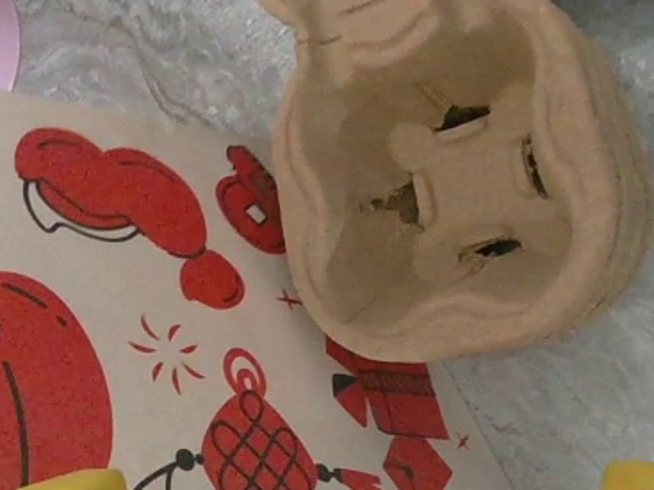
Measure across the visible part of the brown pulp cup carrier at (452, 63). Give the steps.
True span ≈ 9.6 cm
Edges: (287, 91), (589, 40)
Span in pixels = √((589 - 287)² + (91 - 40)²) = 306 px
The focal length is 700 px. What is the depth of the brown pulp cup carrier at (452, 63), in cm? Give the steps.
Distance = focal length · true span / span in pixels = 700 · 9.6 / 306 = 22.0 cm
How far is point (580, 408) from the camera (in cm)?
26.1
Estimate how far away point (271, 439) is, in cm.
18.9
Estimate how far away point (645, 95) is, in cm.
24.8
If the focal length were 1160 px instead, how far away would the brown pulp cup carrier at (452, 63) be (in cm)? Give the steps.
Distance = focal length · true span / span in pixels = 1160 · 9.6 / 306 = 36.4 cm
